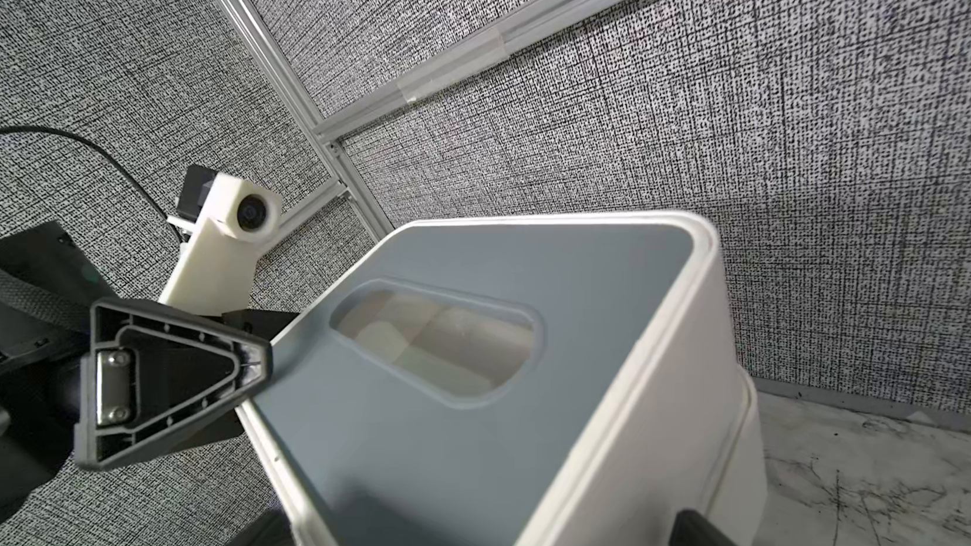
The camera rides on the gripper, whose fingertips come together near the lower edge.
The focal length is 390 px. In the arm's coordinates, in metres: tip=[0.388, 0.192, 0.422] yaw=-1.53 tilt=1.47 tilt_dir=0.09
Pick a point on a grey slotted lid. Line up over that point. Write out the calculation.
Grey slotted lid: at (481, 397)
Spot straight below the gripper: (485, 537)
Gap right in the picture ≈ 0.006 m
Gap up in the picture ≈ 0.029 m
Picture right, in the arm's axes = (cos(yaw), sin(yaw)) = (cos(-1.53), sin(-1.53)) = (0.041, -0.999)
Picture up, in the arm's axes = (-sin(yaw), cos(yaw)) = (0.999, 0.041)
Move = gap right × picture right + gap up × picture up = 0.006 × (0.041, -0.999) + 0.029 × (0.999, 0.041) = (0.029, -0.005) m
New position = tip + move = (0.388, 0.192) + (0.029, -0.005) = (0.417, 0.187) m
Distance to move = √(0.029² + (-0.005)²) = 0.029 m
Lined up before the move (within 0.02 m)? 0.029 ≥ 0.02, so no
